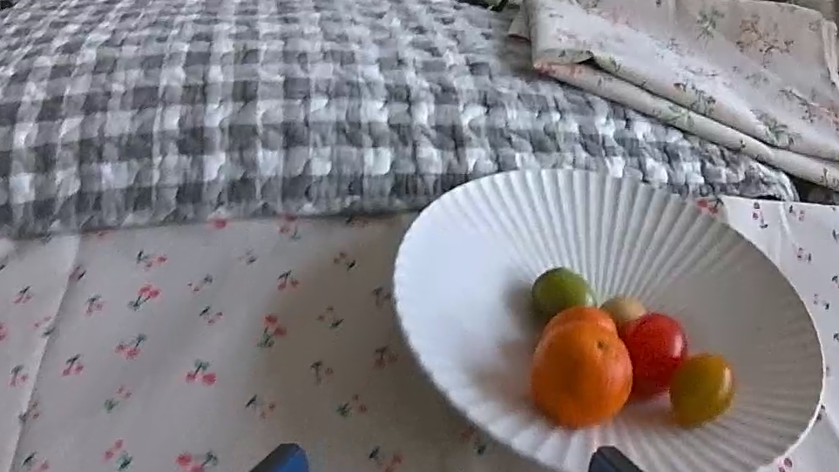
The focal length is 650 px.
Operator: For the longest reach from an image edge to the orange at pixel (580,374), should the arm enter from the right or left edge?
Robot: left
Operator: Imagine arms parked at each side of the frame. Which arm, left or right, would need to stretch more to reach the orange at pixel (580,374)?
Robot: left
